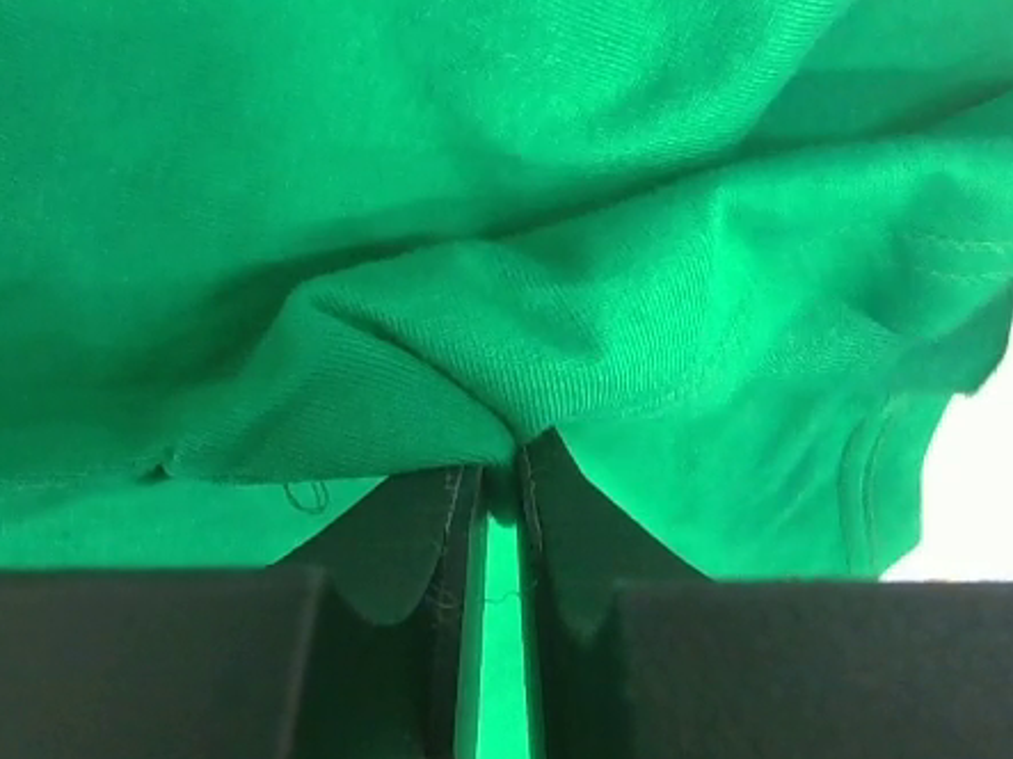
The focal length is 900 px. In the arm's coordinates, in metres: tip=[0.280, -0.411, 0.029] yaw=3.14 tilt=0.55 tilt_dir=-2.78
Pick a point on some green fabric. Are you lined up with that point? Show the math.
Green fabric: pixel (334, 115)
Where the gripper would land: (478, 393)
Error right in the image ≈ -0.018 m
Error up in the image ≈ 0.056 m
Image right, in the arm's axes = (cos(yaw), sin(yaw)) = (cos(3.14), sin(3.14)) = (-1.000, 0.002)
Image up, in the arm's axes = (-sin(yaw), cos(yaw)) = (-0.002, -1.000)
Move = error right × image right + error up × image up = -0.018 × (-1.000, 0.002) + 0.056 × (-0.002, -1.000) = (0.018, -0.056) m
Goal = tip + move = (0.280, -0.411) + (0.018, -0.056) = (0.298, -0.467) m
Distance to move = √(0.018² + (-0.056)²) = 0.059 m
Lined up (within 0.02 m)? 0.059 ≥ 0.02, so no
